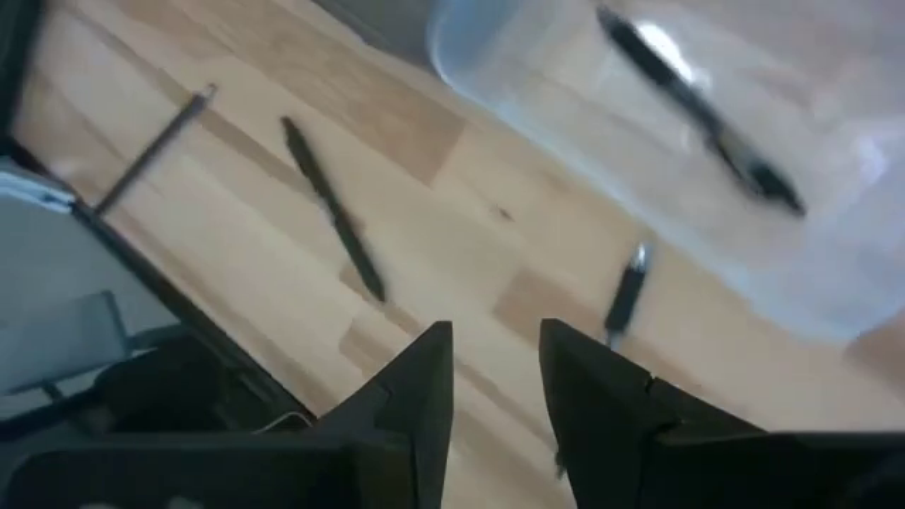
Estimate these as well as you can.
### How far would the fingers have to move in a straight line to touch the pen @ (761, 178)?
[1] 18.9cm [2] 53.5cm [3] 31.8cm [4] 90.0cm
[1] 18.9cm

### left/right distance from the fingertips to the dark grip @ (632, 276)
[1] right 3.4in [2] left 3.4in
[1] right 3.4in

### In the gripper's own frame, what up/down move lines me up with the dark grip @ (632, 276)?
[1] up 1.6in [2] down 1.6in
[2] down 1.6in

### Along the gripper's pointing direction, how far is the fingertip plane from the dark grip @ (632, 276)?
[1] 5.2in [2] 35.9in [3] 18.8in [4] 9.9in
[1] 5.2in

